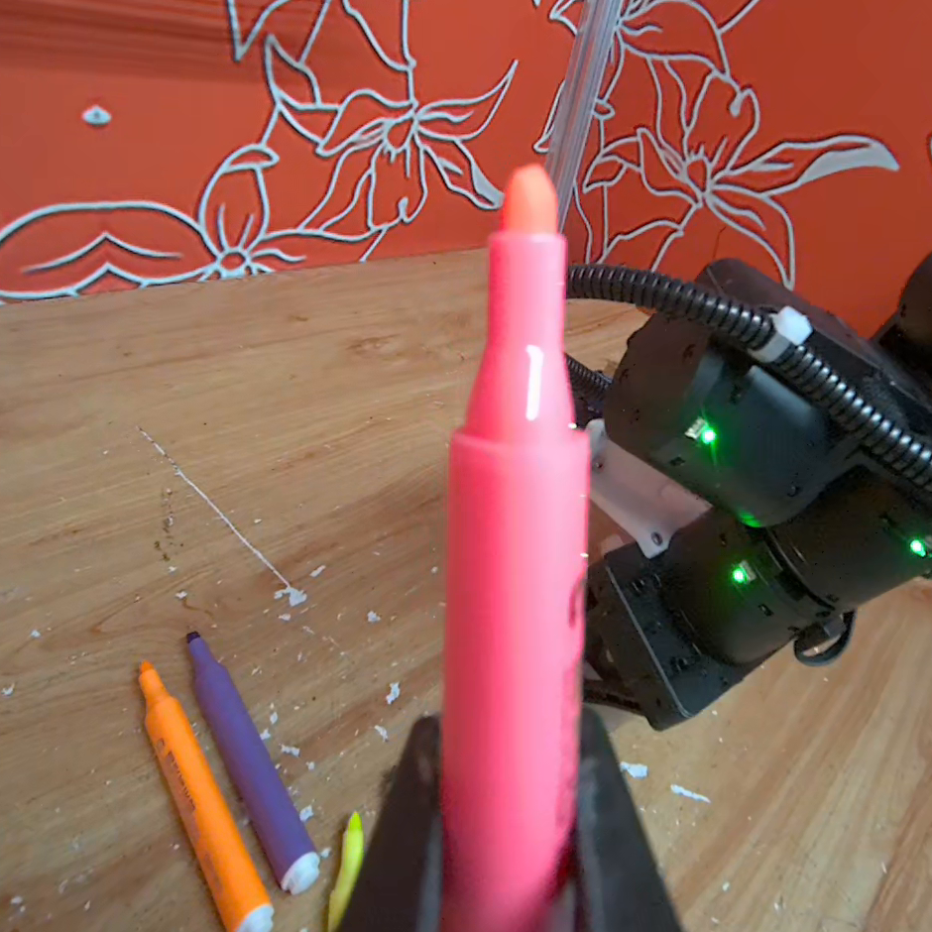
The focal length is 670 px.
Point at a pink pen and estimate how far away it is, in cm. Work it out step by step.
Position in the image: (520, 448)
Endpoints: (447, 575), (581, 579)
Span in the image = sqrt((581 - 447)**2 + (579 - 575)**2) = 134 px
Physical span ~ 1.4 cm
Distance from the camera = focal length * physical span / span in the image = 670 * 1.4 / 134 = 7.0 cm
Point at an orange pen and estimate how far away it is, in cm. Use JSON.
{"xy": [235, 885], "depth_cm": 24.3}
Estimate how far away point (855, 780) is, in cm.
34.4
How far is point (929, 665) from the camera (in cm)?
42.2
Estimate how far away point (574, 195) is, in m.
0.971
